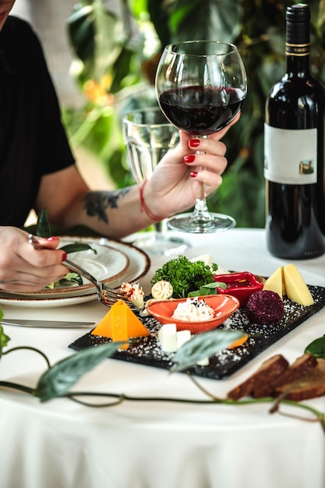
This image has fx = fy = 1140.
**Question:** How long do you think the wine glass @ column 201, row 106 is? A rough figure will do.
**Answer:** 21 cm

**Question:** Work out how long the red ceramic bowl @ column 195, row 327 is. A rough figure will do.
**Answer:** 9 cm

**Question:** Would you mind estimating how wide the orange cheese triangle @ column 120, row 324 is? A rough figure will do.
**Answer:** 5 cm

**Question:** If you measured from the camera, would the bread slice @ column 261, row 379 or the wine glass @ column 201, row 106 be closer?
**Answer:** The bread slice

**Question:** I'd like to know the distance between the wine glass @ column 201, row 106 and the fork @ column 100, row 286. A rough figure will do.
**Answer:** 23 cm

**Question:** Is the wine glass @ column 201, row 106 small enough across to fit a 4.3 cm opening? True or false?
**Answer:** False

